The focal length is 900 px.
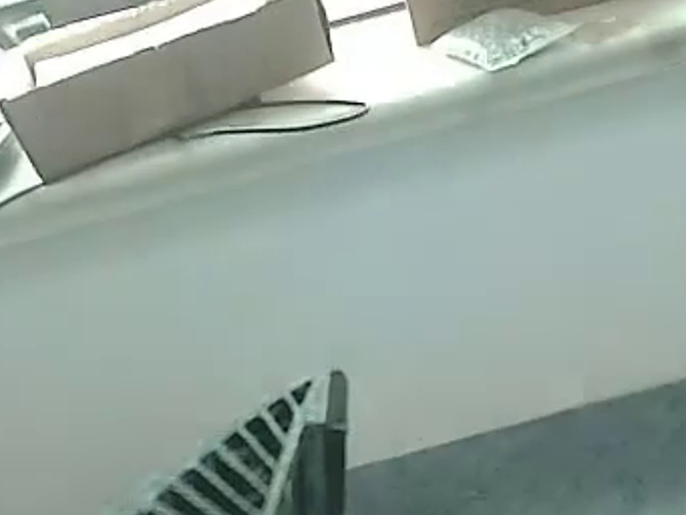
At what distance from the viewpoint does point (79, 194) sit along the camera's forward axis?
50.0 centimetres

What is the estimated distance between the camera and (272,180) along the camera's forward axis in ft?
1.728

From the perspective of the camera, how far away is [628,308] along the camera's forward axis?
1.961ft

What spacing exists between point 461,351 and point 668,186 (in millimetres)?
174

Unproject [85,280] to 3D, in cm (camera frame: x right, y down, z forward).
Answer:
(-15.5, 1.4, 56.4)

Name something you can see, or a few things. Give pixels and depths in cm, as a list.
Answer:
- cardboard box [172,75]: 48.5 cm

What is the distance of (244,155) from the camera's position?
0.486 m

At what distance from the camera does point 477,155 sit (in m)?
0.528

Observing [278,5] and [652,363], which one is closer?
[278,5]

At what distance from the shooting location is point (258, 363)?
60.6cm

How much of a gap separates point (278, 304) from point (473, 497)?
6.78 inches

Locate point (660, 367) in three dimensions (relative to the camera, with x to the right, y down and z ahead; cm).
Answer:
(22.3, 7.7, 62.5)

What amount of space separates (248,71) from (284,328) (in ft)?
0.580

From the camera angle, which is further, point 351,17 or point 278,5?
point 351,17

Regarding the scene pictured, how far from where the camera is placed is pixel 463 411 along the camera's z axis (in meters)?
0.639

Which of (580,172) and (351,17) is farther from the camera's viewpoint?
(351,17)

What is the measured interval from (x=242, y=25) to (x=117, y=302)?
196mm

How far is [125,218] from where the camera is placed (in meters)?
0.541
